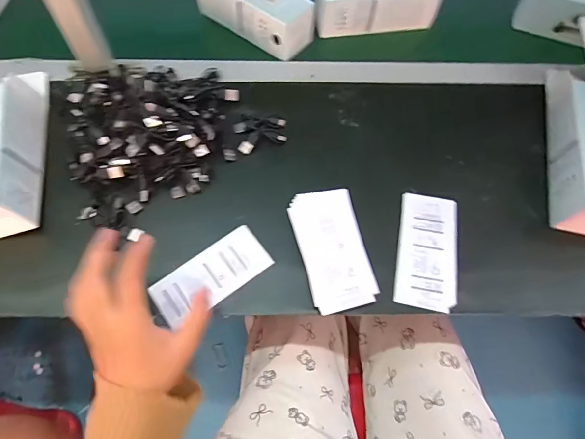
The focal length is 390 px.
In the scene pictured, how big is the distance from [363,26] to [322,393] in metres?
0.502

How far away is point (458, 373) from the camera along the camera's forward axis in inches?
19.19

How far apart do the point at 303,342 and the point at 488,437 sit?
0.802ft

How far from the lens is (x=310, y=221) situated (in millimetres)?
416

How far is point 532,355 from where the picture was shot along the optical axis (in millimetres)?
1019

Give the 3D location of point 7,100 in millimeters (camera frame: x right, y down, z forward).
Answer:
(-315, -131, 417)

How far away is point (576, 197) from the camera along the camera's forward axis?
0.408m

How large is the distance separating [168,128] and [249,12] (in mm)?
222

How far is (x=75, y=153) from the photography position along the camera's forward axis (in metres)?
0.450

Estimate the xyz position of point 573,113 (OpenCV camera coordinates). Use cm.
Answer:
(30.7, -11.6, 42.9)

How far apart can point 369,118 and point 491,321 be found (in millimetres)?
820

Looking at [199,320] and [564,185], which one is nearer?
[199,320]

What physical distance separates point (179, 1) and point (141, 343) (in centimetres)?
58.5

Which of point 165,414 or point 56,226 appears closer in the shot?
point 165,414

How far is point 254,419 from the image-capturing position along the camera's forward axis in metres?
0.457

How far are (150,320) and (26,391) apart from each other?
1.005 m

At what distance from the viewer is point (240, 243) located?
41.7 cm

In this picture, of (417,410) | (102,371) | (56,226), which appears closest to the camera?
(102,371)

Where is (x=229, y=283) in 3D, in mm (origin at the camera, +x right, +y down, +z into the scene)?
(-66, 66, 399)

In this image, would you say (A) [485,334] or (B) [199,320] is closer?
(B) [199,320]

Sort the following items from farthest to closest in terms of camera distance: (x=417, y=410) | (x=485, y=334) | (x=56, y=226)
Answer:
(x=485, y=334)
(x=417, y=410)
(x=56, y=226)

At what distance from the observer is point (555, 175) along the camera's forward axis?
1.453 feet

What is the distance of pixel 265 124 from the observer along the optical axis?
469 millimetres
